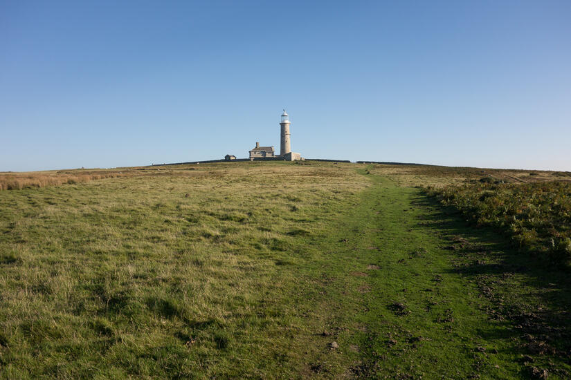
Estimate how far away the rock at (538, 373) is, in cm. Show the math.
Opposite edges: (528, 371), (548, 376)
True span ≈ 34.9 cm
Apparent span = √((548 − 528)² + (376 − 371)²) = 21 px
Focal length ≈ 290 px
Depth = focal length × true span / apparent span = 290 × 34.9 / 21 = 482.0 cm
